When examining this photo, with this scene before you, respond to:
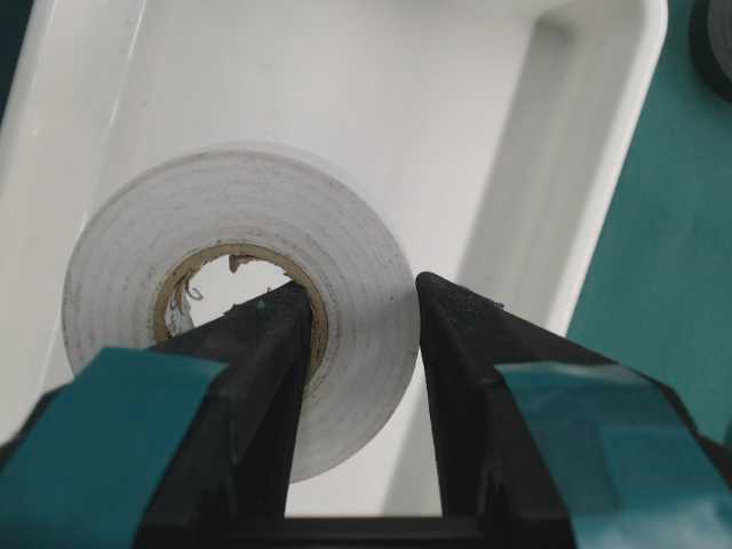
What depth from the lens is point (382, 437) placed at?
31.9cm

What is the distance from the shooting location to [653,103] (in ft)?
1.007

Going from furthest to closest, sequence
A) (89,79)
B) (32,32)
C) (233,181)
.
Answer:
(89,79) > (32,32) > (233,181)

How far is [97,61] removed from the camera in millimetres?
295

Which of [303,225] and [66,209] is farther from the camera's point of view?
[66,209]

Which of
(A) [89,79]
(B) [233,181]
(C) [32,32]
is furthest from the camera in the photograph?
(A) [89,79]

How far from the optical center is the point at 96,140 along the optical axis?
1.006 ft

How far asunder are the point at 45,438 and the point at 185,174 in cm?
5.3

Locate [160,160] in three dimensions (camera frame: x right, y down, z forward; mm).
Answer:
(-83, -46, 310)

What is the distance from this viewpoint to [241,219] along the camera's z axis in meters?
0.125

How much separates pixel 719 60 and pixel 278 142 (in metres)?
0.181

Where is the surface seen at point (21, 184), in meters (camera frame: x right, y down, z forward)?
(-0.128, -0.033, 0.279)

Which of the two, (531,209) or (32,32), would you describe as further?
(531,209)

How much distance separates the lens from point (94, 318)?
0.129 m

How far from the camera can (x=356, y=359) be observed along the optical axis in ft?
0.437

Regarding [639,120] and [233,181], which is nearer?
[233,181]

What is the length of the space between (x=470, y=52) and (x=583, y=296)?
0.378 feet

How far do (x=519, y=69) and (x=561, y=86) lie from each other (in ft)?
0.061

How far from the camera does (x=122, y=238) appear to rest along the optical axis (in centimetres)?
12.6

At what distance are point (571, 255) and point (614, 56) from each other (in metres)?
0.078

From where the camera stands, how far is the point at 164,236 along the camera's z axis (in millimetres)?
126

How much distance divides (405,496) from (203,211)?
0.232 metres

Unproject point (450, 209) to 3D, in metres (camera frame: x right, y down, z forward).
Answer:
(0.041, -0.025, 0.310)
